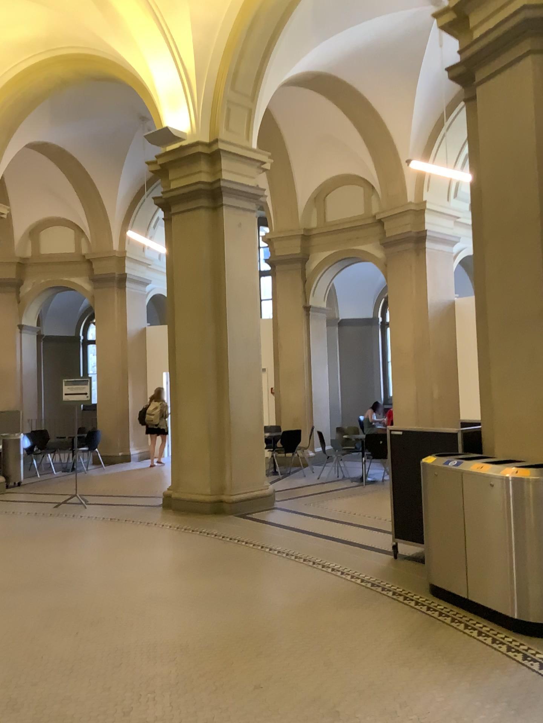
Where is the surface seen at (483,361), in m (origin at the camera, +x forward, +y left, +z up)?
(4.78, -1.69, -0.06)

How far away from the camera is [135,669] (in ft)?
11.1

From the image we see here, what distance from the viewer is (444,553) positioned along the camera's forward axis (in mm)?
4211

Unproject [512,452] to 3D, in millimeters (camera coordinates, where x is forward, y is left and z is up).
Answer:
(4504, -1803, -734)

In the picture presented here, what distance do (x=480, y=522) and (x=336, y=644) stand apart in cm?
120

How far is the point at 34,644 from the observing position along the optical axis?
3711 mm

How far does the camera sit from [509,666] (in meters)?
3.28

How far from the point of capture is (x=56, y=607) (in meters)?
4.29

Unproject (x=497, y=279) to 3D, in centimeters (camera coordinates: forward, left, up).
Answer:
(464, -175, 57)

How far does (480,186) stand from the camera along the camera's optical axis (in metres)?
4.71

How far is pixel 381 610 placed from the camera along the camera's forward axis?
4.09m

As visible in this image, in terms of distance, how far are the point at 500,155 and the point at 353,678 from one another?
3.74 metres

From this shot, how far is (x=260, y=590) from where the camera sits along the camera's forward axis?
457cm

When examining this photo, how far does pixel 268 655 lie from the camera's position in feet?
11.4
